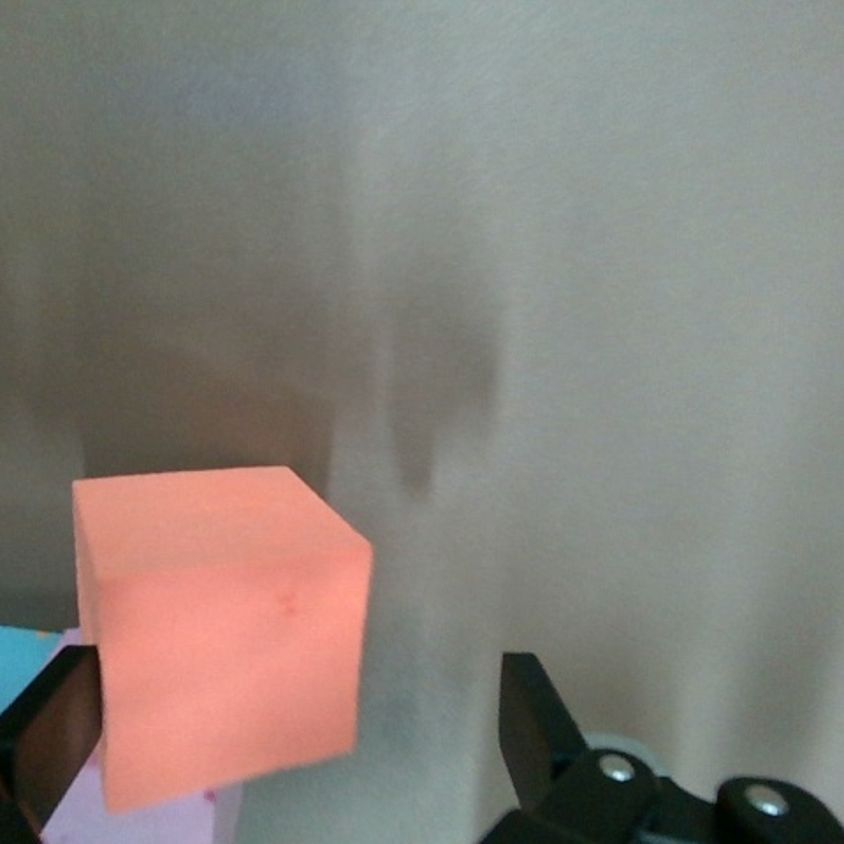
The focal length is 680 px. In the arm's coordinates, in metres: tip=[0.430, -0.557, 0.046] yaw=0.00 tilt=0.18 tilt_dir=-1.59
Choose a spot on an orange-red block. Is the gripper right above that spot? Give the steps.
Orange-red block: at (225, 642)
Where the gripper would land: (301, 686)
Gap right in the image ≈ -0.016 m
Gap up in the image ≈ 0.017 m
Image right, in the arm's axes = (cos(yaw), sin(yaw)) = (cos(0.00), sin(0.00)) = (1.000, 0.000)
Image up, in the arm's axes = (-sin(yaw), cos(yaw)) = (0.000, 1.000)
Move = gap right · image right + gap up · image up = -0.016 · (1.000, 0.000) + 0.017 · (0.000, 1.000) = (-0.016, 0.017) m
Goal = tip + move = (0.430, -0.557) + (-0.016, 0.017) = (0.414, -0.540) m
Distance to move = √((-0.016)² + 0.017²) = 0.023 m
Lined up (within 0.02 m)? 0.023 ≥ 0.02, so no
